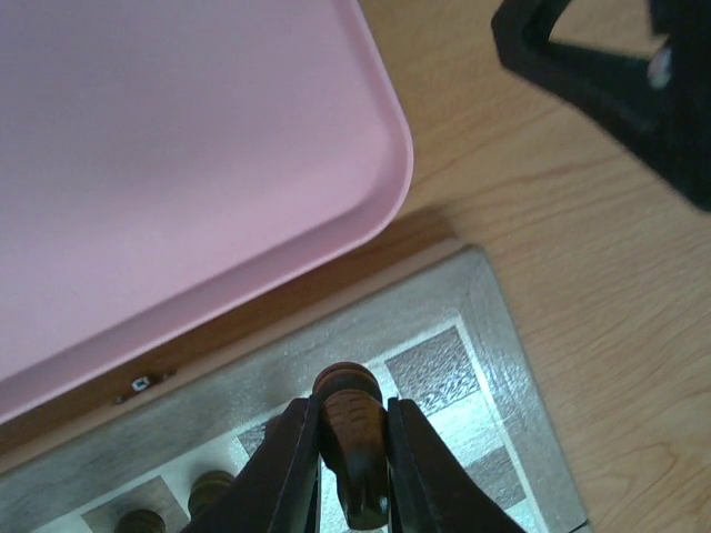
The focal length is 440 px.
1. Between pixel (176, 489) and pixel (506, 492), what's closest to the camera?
pixel (176, 489)
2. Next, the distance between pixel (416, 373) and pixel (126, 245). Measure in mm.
120
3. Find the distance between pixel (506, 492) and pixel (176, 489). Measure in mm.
135
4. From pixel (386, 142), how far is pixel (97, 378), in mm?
147
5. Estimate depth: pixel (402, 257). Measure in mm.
185
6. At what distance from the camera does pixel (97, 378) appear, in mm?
171
